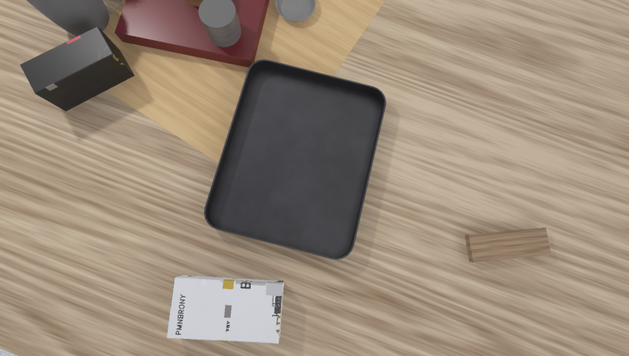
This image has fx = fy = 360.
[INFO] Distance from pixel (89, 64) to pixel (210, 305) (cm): 29 cm
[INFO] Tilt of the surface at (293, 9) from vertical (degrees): 90°
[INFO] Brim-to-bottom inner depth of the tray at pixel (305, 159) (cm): 2 cm
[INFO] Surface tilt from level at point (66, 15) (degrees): 88°
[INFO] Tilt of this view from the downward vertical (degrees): 11°
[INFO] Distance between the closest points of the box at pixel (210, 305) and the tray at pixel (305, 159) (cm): 4 cm
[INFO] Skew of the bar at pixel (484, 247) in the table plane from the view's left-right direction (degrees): 5°
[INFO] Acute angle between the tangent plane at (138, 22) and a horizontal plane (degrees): 0°
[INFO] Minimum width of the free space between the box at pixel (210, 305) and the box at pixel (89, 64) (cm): 24 cm
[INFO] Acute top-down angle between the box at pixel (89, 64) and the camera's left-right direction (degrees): 32°
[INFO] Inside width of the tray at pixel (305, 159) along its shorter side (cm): 17 cm
